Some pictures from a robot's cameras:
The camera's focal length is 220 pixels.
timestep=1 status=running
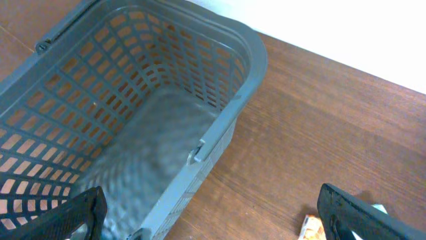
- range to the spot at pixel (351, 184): 44.6 cm
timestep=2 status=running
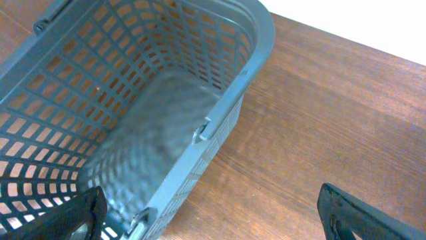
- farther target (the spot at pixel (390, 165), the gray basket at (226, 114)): the spot at pixel (390, 165)
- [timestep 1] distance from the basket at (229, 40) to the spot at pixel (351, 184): 39.1 cm
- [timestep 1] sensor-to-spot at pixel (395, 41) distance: 44.2 cm
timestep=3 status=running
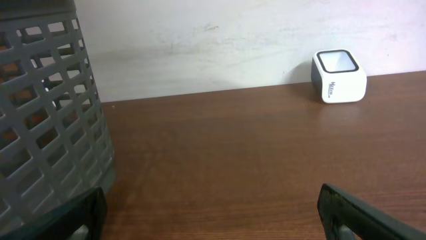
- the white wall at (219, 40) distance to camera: 56.2 cm
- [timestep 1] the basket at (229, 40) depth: 29.1 cm
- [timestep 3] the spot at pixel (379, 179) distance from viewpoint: 29.8 cm
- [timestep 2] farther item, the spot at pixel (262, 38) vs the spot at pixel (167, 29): the spot at pixel (167, 29)
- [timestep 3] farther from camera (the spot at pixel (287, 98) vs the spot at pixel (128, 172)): the spot at pixel (287, 98)
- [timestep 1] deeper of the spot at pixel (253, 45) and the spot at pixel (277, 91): the spot at pixel (277, 91)
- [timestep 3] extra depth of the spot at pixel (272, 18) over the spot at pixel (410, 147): 18.5 cm
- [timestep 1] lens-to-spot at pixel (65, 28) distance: 31.7 cm
